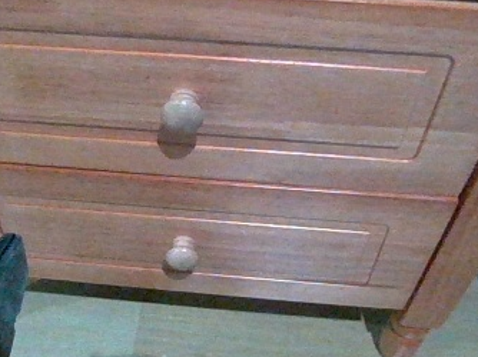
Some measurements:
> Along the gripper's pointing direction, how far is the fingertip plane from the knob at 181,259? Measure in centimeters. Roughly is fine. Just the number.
27
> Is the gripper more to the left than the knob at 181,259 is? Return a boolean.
False
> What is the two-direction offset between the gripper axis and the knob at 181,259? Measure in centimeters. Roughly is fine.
left 2, then down 24
